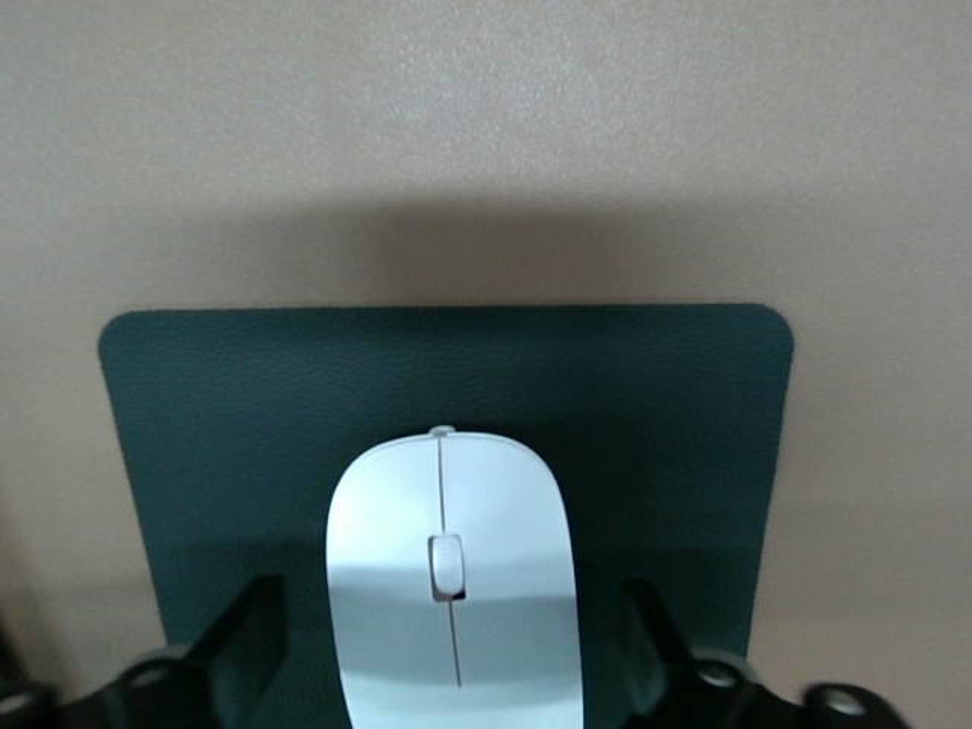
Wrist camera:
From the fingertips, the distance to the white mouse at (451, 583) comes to 1.3 in.
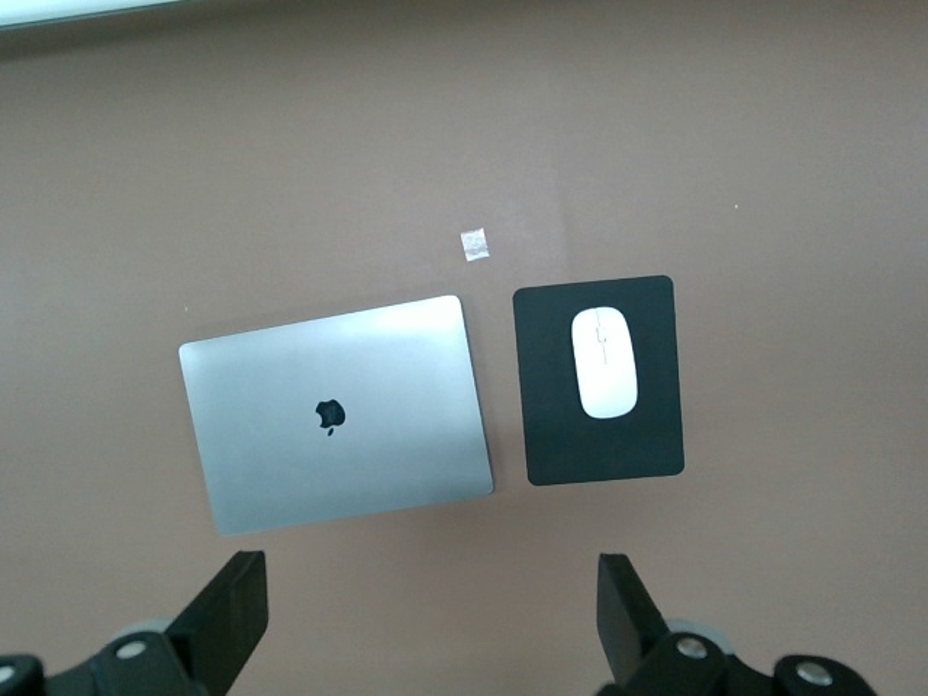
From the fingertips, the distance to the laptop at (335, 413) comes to 17.3 in.
